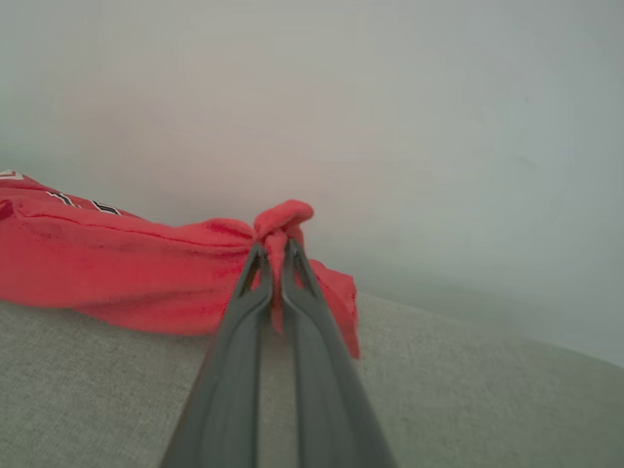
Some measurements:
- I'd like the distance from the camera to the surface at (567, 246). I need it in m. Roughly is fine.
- about 0.38 m
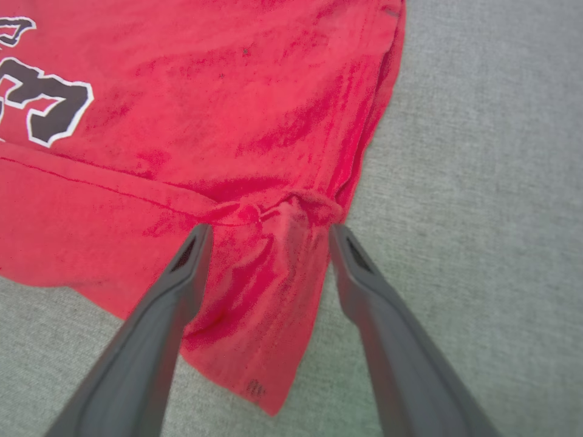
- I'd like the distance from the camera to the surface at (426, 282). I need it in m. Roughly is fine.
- about 0.13 m
